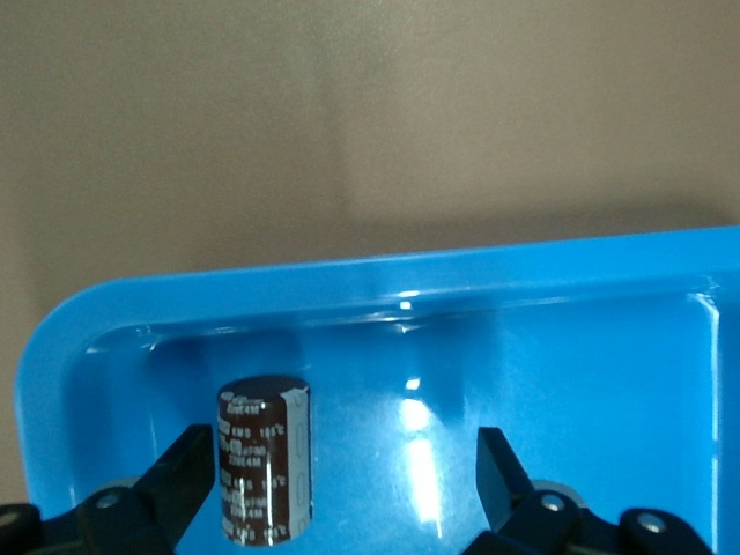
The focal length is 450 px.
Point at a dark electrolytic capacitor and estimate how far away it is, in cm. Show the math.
Location: (263, 411)
Opposite edges: (220, 461), (310, 459)
Size in pixels = sqrt((310 - 220)**2 + (461 - 459)**2) = 90 px
Actual size ~ 2.7 cm
Depth = focal length * actual size / size in pixels = 450 * 2.7 / 90 = 13.5 cm
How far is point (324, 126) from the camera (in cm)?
15.6
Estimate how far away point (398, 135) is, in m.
0.158
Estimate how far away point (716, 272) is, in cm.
14.1
